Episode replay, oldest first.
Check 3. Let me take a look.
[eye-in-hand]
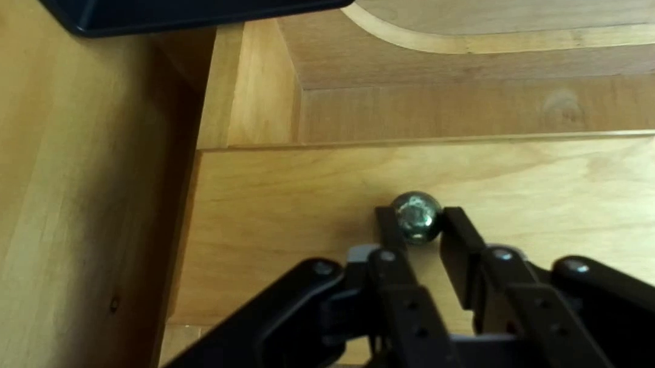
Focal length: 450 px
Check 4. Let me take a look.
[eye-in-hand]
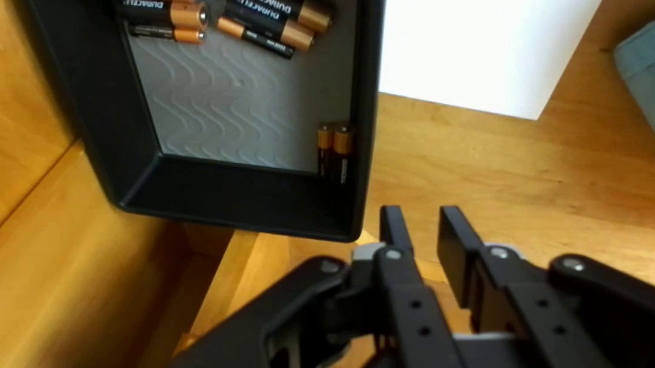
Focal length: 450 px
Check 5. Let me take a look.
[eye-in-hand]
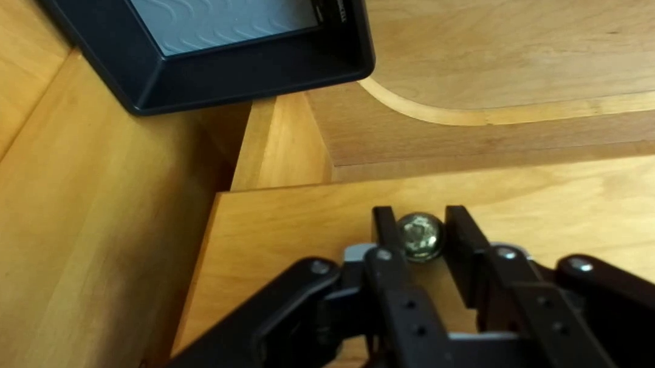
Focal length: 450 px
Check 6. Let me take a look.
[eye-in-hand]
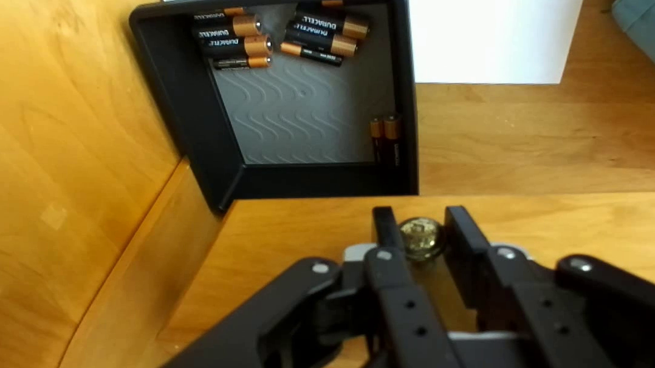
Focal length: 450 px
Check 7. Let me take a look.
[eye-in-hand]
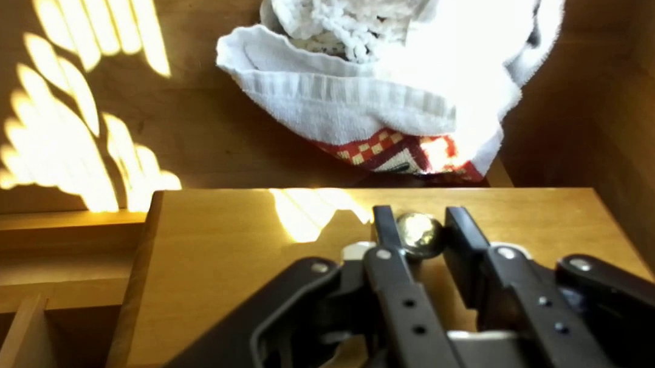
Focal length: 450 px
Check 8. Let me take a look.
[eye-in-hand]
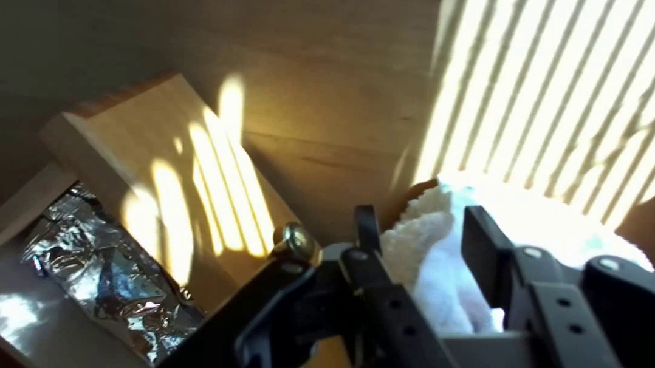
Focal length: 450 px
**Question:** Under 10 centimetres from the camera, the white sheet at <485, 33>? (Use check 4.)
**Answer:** no

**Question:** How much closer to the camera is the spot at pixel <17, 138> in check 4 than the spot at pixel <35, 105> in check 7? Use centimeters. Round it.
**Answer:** 10 centimetres

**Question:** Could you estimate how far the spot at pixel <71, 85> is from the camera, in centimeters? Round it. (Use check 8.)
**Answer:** 24 centimetres

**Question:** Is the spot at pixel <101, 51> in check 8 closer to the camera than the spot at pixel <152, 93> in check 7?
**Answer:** yes

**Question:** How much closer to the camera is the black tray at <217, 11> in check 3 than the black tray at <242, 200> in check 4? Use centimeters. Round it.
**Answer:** 6 centimetres

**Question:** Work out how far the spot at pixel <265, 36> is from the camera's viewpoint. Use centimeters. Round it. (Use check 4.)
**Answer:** 24 centimetres

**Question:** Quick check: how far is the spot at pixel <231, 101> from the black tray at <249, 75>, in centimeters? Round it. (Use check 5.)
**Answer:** 2 centimetres

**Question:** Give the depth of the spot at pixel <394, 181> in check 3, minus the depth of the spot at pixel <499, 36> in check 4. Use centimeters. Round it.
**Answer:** -4 centimetres

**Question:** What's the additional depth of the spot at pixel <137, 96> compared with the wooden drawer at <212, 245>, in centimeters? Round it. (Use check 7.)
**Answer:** 16 centimetres

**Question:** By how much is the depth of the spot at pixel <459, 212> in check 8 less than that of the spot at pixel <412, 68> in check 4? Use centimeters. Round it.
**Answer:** 5 centimetres

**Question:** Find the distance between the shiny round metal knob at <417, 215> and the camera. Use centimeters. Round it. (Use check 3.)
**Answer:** 17 centimetres

